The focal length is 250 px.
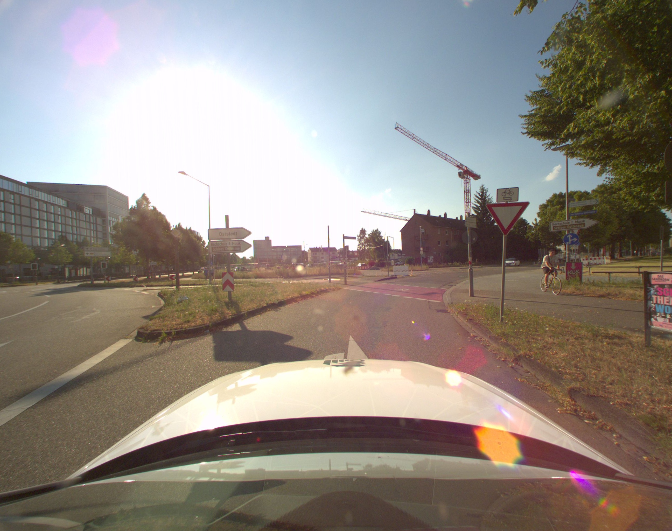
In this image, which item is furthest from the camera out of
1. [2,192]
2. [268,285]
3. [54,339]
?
[2,192]

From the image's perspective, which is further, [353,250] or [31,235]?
[31,235]

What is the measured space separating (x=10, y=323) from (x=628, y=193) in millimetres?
20545

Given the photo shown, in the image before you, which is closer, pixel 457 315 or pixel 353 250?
pixel 457 315

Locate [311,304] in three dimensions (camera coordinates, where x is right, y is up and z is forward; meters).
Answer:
(-1.10, -1.48, 9.38)

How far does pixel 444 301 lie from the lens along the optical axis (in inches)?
370

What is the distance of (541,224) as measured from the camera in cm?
5928

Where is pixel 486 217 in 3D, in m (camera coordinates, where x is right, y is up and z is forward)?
(34.36, 10.78, 59.37)

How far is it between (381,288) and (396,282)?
392 centimetres

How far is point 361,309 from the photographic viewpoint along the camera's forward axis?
26.6 feet

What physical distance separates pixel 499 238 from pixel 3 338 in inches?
2797

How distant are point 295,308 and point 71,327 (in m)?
6.00

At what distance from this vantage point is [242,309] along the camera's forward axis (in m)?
7.71

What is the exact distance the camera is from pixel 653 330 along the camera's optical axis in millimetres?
4920

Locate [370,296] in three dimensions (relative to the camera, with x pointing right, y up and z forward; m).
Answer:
(1.31, -1.43, 11.20)

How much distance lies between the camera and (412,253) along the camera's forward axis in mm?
63467

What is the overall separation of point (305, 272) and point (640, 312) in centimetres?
2833

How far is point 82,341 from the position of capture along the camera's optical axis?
5.36 m

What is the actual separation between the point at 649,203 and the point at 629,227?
60.4 metres

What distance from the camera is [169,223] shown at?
149 feet

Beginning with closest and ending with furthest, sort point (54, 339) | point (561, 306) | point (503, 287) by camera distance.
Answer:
point (54, 339)
point (561, 306)
point (503, 287)

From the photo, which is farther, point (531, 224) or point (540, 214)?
point (540, 214)

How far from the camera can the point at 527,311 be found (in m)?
6.65
